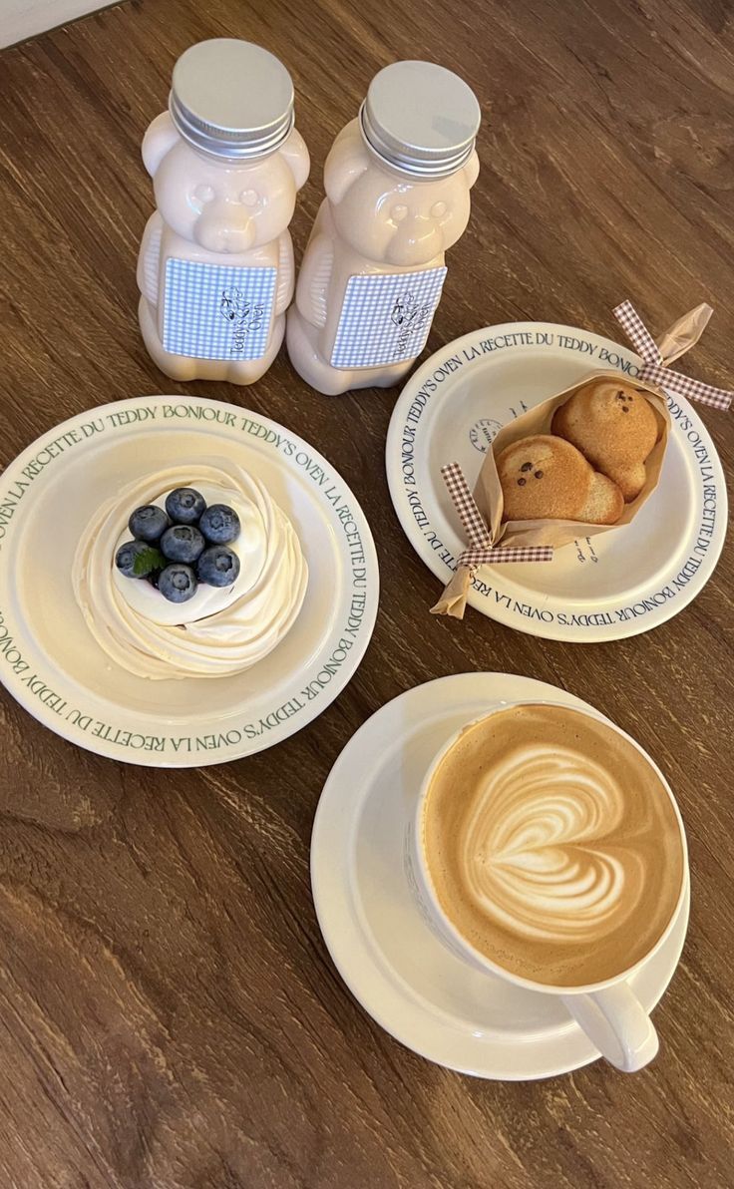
What depth does the camera see the cappuccino cup near [550, 862] at? -> That's 55.1 cm.
what is distance of the spot at [96, 127] to the camera -> Maybe 68.7 cm.
What is the depth value of the white bear bottle near [221, 214]? -> That's 55.5 cm.
Estimate how far from the lens the white saucer near [396, 923] is. -> It's about 58.4 cm away.
Report the depth value at the white coffee cup near [583, 1002]. -> Its depth is about 53.5 cm.
How far away does the brown paper wrapper sit from the point where this was shot? -> Looks like 64.7 cm.
Say the depth of the spot at [506, 906]. -> Around 54.0 cm.
